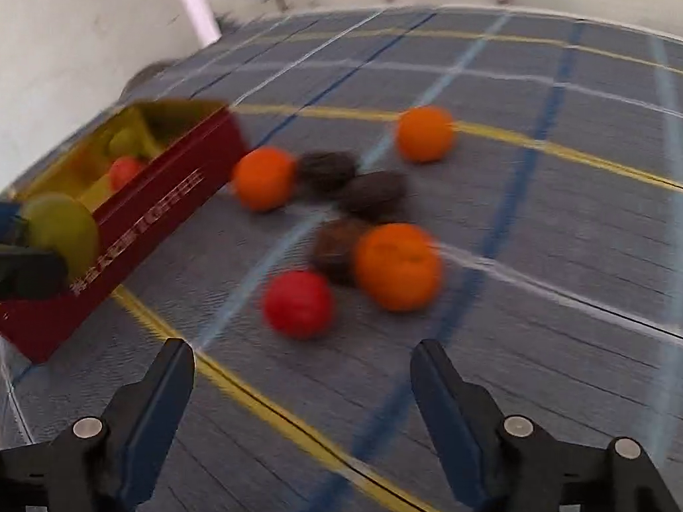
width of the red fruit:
3.2 centimeters
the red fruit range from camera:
16.8 centimeters
